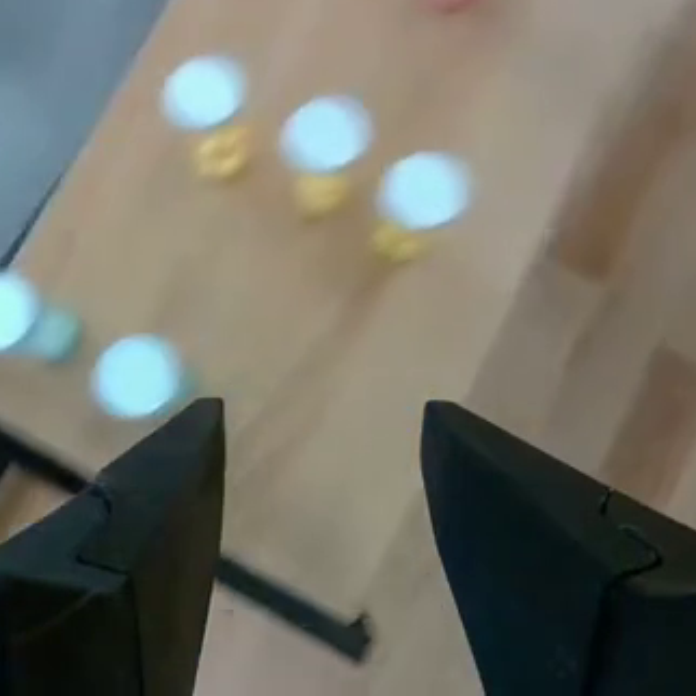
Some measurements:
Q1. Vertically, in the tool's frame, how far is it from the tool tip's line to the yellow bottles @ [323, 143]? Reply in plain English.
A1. Looking through the wrist camera, the vertical separation between the gripper's forward line and the yellow bottles @ [323, 143] is 28mm up.

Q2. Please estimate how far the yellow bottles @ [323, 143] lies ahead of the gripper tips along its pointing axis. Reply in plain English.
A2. The along-axis distance from the fingertips to the yellow bottles @ [323, 143] works out to 149mm.

